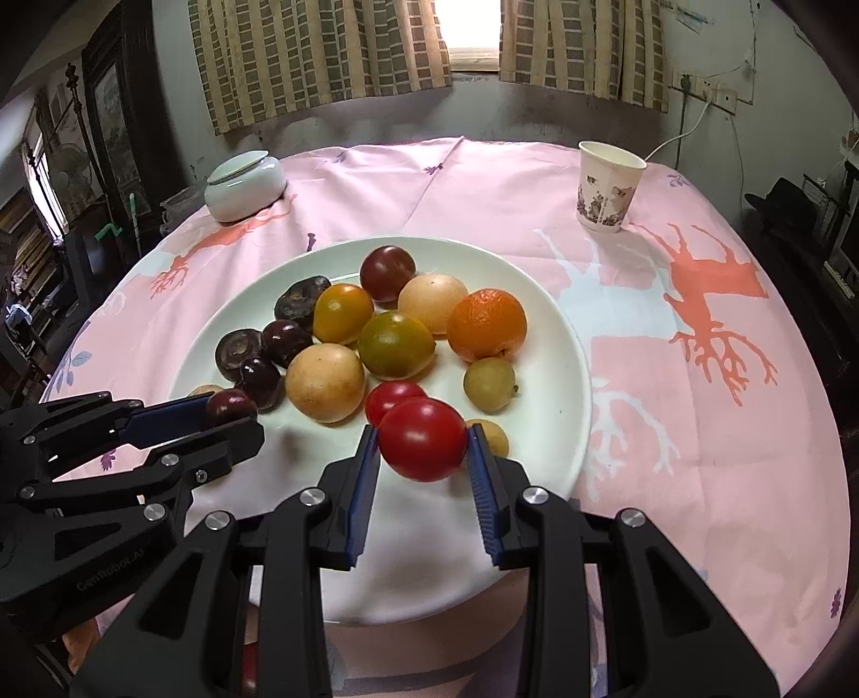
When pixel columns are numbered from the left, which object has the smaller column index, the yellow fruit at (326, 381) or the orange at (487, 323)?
the yellow fruit
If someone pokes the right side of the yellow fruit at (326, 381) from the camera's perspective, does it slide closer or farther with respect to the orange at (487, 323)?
farther
